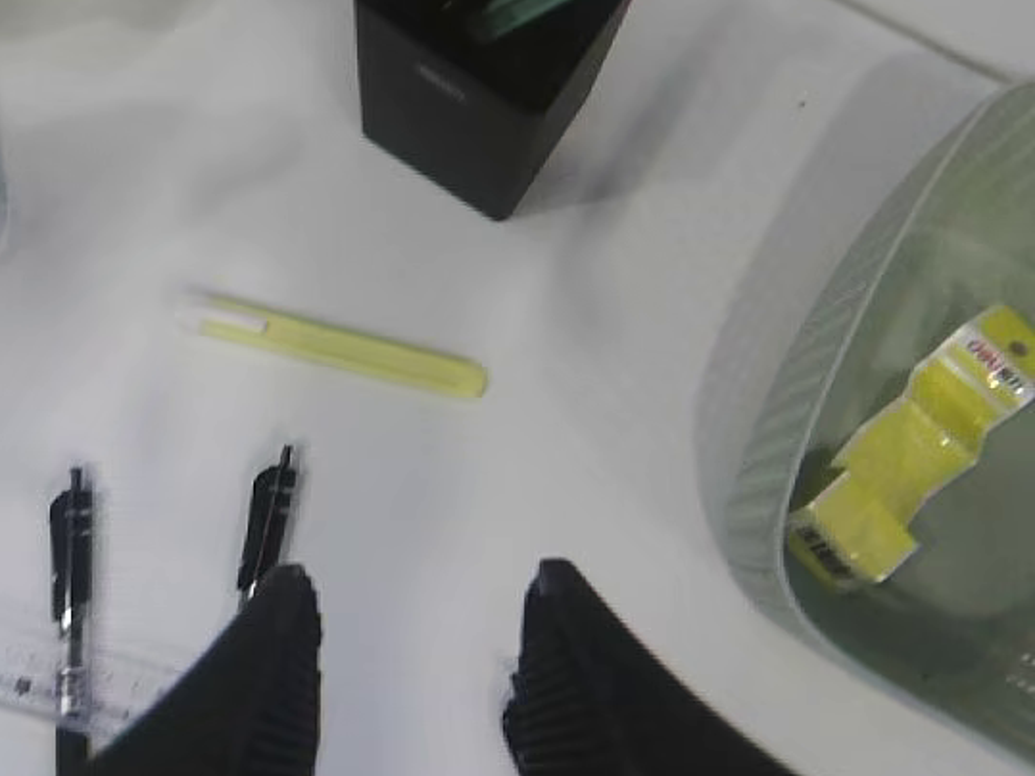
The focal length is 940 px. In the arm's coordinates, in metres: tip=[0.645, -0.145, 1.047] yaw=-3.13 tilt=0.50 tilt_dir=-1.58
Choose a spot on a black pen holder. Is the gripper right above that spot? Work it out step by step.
Black pen holder: pixel (473, 112)
Spot straight below the gripper: (397, 505)
Offset right in the picture: about 0.027 m
Offset up in the picture: about 0.135 m
Picture right, in the arm's axes = (cos(yaw), sin(yaw)) = (cos(-3.13), sin(-3.13)) = (-1.000, -0.012)
Picture up, in the arm's axes = (-sin(yaw), cos(yaw)) = (0.012, -1.000)
Move = offset right * picture right + offset up * picture up = 0.027 * (-1.000, -0.012) + 0.135 * (0.012, -1.000) = (-0.025, -0.135) m
Target = tip + move = (0.645, -0.145) + (-0.025, -0.135) = (0.620, -0.280) m
Length of the move = sqrt((-0.025)^2 + (-0.135)^2) = 0.137 m
Lined up (within 0.02 m)? 0.137 >= 0.02, so no
